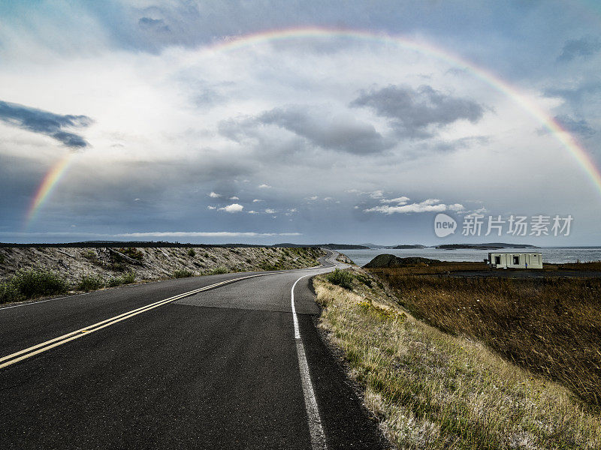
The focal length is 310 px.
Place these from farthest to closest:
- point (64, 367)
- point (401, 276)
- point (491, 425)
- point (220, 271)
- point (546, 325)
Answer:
point (401, 276)
point (220, 271)
point (546, 325)
point (64, 367)
point (491, 425)

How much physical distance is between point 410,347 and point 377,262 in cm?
6334

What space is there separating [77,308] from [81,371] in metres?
5.66

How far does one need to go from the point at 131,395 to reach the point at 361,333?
4.95 m

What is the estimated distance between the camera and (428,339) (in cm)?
793

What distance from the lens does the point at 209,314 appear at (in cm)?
895

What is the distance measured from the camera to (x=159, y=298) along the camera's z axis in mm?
11531

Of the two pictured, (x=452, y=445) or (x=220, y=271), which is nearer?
(x=452, y=445)

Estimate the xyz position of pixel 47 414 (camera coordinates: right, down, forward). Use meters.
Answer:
(-2.85, 2.14, 3.46)

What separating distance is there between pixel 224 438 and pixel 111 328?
5.15 m

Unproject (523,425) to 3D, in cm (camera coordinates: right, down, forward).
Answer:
(275, 248, 379)

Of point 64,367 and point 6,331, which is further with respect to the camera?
point 6,331

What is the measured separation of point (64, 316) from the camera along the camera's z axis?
802 cm

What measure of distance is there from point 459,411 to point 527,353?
713cm

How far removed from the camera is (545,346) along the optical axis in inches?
360

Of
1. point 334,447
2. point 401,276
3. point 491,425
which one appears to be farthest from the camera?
point 401,276

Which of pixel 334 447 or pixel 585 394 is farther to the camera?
pixel 585 394

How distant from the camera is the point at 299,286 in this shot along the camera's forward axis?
61.5ft

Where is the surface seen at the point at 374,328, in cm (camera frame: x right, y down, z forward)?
(192, 268, 798)

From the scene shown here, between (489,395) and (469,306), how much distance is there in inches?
425

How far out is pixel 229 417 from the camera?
3.50 metres

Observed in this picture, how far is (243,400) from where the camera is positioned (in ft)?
12.8

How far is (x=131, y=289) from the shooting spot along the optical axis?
14367mm
